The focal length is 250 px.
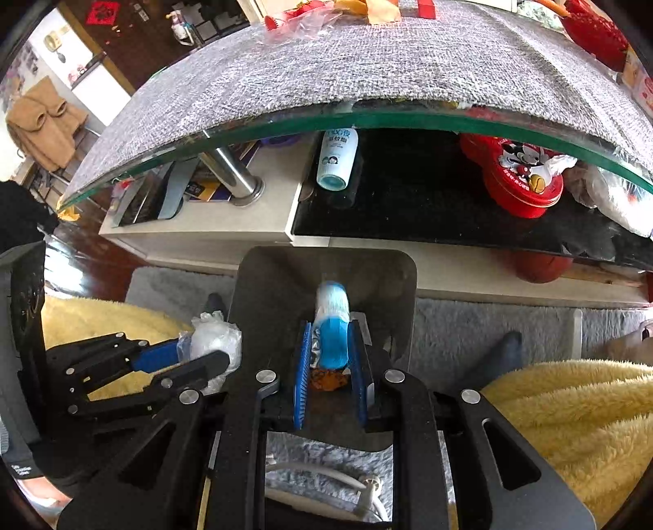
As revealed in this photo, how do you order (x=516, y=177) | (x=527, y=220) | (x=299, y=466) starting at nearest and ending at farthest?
(x=516, y=177), (x=527, y=220), (x=299, y=466)

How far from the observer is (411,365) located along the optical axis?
1.288ft

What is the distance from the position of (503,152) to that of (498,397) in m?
0.283

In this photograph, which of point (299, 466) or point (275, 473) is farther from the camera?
point (275, 473)

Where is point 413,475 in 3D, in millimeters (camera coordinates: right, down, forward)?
(19, 45, 38)

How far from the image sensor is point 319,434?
0.191 meters

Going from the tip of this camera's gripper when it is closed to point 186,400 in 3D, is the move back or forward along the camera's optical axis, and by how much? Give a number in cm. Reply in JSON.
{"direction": "back", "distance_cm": 6.7}

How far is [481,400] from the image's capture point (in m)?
0.060

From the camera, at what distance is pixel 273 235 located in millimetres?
300

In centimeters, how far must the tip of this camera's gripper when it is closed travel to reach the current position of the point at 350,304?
10.5

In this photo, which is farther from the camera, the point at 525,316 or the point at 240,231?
the point at 525,316

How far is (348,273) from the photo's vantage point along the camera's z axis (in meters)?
0.243

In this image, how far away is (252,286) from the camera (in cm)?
26.4

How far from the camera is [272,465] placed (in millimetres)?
329

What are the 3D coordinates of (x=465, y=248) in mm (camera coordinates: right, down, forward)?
(234, -33, 374)

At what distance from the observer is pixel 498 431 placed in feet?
0.155

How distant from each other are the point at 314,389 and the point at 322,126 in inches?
14.62

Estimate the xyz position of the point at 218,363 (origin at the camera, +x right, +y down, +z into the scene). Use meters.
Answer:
(-0.066, 0.059, 0.138)

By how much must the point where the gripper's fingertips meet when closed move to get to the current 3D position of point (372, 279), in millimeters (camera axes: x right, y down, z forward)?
(43, -26, 104)

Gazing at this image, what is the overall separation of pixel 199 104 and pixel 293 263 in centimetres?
18.4

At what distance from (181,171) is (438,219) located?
1.378ft

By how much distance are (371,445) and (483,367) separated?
0.919 ft

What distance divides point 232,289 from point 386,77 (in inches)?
20.38

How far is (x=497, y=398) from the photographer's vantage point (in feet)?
0.702

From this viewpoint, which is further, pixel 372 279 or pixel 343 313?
pixel 372 279

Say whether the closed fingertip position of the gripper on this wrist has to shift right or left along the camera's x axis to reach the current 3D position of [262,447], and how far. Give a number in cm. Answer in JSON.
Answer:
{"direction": "left", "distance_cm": 1.9}

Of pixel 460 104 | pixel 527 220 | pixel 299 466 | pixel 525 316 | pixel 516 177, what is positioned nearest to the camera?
pixel 460 104
